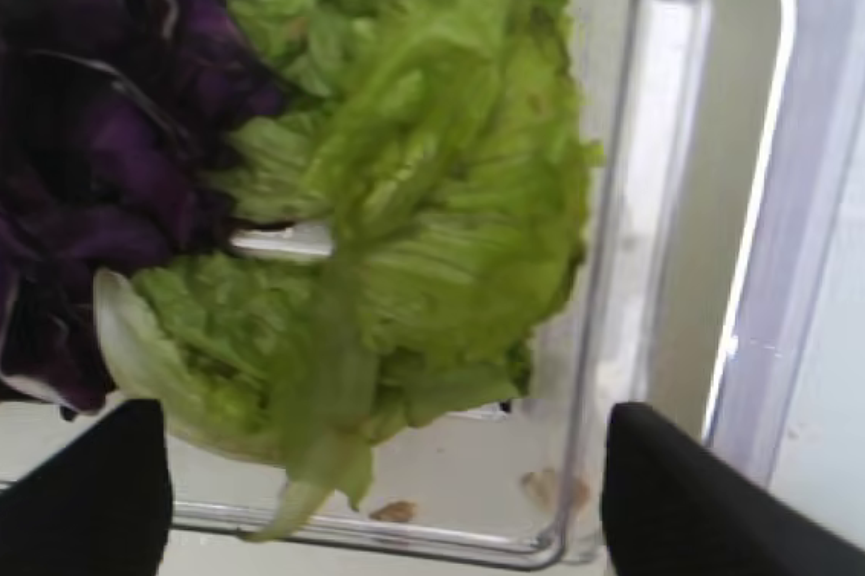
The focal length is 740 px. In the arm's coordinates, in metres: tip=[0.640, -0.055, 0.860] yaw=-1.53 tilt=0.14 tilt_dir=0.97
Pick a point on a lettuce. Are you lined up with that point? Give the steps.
Lettuce: at (399, 202)
Where the gripper would land: (410, 338)
Offset right in the image ~ -0.004 m
Offset up in the image ~ 0.028 m
Image right, in the arm's axes = (cos(yaw), sin(yaw)) = (cos(-1.53), sin(-1.53)) = (0.041, -0.999)
Image up, in the arm's axes = (-sin(yaw), cos(yaw)) = (0.999, 0.041)
Move = offset right * image right + offset up * image up = -0.004 * (0.041, -0.999) + 0.028 * (0.999, 0.041) = (0.028, 0.005) m
Goal = tip + move = (0.640, -0.055) + (0.028, 0.005) = (0.668, -0.050) m
Distance to move = sqrt(0.028**2 + 0.005**2) = 0.028 m
Lined up (within 0.02 m)? 0.028 >= 0.02, so no
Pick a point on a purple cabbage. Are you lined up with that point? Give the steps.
Purple cabbage: at (34, 139)
Where the gripper would land: (410, 338)
Offset right in the image ~ -0.082 m
Offset up in the image ~ 0.041 m
Image right, in the arm's axes = (cos(yaw), sin(yaw)) = (cos(-1.53), sin(-1.53)) = (0.041, -0.999)
Image up, in the arm's axes = (-sin(yaw), cos(yaw)) = (0.999, 0.041)
Move = offset right * image right + offset up * image up = -0.082 * (0.041, -0.999) + 0.041 * (0.999, 0.041) = (0.038, 0.084) m
Goal = tip + move = (0.640, -0.055) + (0.038, 0.084) = (0.678, 0.029) m
Distance to move = sqrt(0.038**2 + 0.084**2) = 0.092 m
Lined up (within 0.02 m)? 0.092 >= 0.02, so no
